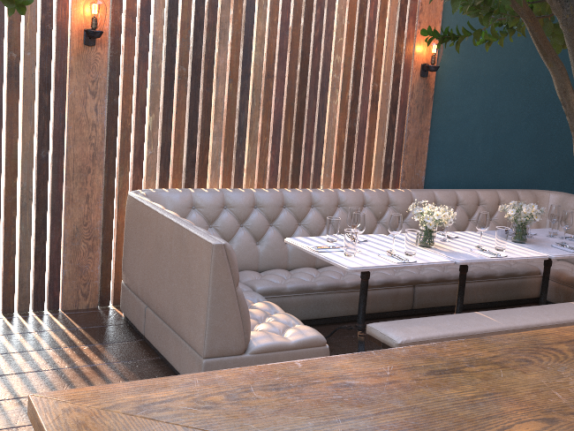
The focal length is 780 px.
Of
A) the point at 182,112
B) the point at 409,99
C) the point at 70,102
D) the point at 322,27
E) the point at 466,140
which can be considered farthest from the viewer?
the point at 466,140

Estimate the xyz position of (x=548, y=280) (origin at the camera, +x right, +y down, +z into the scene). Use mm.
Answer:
(1950, 484, 5740)

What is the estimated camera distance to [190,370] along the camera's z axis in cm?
418

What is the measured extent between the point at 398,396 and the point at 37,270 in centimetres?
397

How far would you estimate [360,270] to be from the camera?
4.45 meters

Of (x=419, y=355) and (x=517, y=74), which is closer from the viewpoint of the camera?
(x=419, y=355)

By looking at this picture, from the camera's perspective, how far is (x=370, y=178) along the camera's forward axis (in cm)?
641

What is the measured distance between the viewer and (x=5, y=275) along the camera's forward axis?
5219 millimetres

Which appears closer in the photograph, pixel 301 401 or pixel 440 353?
pixel 301 401

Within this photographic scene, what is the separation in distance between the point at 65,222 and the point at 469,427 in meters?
4.11

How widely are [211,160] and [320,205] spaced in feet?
2.95

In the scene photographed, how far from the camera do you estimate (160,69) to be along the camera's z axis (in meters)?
5.42

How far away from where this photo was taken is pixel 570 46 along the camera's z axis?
1.32 meters

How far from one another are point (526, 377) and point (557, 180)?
5.89 m

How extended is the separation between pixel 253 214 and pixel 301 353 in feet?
5.38

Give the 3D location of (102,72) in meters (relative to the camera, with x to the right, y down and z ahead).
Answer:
(-1.22, -0.95, 5.24)

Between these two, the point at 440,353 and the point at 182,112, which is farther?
the point at 182,112

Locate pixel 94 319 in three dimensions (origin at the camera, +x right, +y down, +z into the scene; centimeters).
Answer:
(-129, 69, 530)

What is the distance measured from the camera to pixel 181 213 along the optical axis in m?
5.44

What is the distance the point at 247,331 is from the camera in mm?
4130

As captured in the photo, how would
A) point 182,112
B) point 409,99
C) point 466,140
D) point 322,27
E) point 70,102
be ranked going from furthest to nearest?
point 466,140
point 409,99
point 322,27
point 182,112
point 70,102

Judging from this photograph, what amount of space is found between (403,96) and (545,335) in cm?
425

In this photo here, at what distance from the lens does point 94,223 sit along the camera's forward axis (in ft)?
17.8
